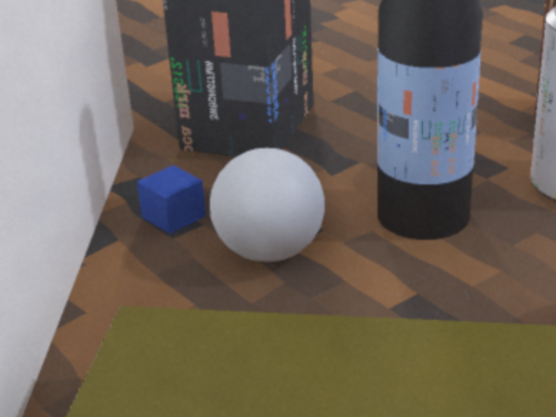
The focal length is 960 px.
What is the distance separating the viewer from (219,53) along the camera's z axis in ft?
2.14

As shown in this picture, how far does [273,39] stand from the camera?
648mm

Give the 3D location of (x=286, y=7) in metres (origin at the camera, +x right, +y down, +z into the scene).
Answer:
(0.006, -0.138, 0.665)

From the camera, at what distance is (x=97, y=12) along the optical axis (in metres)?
0.64

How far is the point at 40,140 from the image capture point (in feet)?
1.68

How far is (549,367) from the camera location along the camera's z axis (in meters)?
0.42

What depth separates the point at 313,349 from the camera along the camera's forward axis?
43.9 centimetres

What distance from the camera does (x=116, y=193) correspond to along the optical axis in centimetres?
65.6

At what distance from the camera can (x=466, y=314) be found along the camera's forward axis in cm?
52.4

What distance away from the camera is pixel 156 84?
805 millimetres
